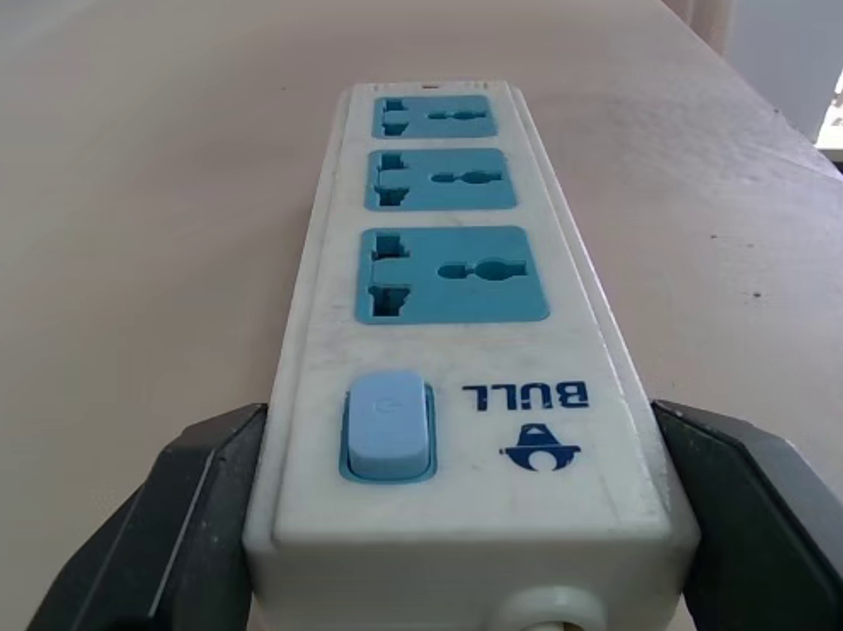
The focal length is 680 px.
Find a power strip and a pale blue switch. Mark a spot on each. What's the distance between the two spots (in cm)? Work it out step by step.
Power strip: pixel (467, 485), depth ≈ 8.5 cm
Pale blue switch: pixel (387, 436), depth ≈ 8.7 cm
Difference in the image plane ≈ 1.2 cm
Depth difference = 8.7 - 8.5 = 0.2 cm
Distance = √(difference in the image plane² + depth difference²) = √(1.2² + 0.2²) = 1.2 cm
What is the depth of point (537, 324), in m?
0.110
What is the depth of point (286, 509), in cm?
8.2
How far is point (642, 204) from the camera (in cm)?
21.3
